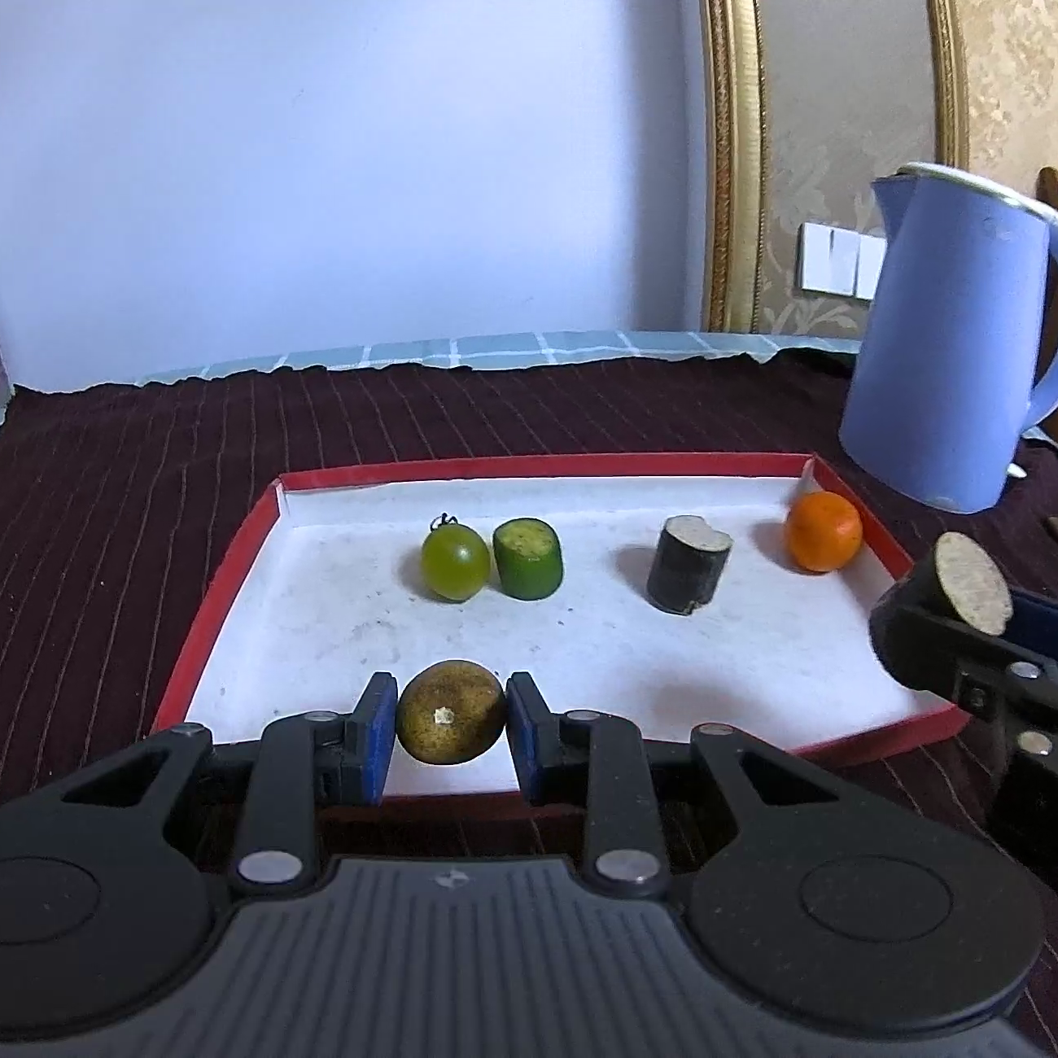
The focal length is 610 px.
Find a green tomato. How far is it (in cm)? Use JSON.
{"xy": [454, 561], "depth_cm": 26.8}
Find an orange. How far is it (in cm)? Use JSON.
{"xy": [822, 530], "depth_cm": 26.3}
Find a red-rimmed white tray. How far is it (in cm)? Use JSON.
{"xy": [619, 468], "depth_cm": 31.9}
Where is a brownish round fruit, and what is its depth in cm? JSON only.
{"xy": [452, 723], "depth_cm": 13.2}
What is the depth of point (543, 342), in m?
0.594
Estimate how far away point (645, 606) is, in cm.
26.9
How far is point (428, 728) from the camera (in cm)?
13.2
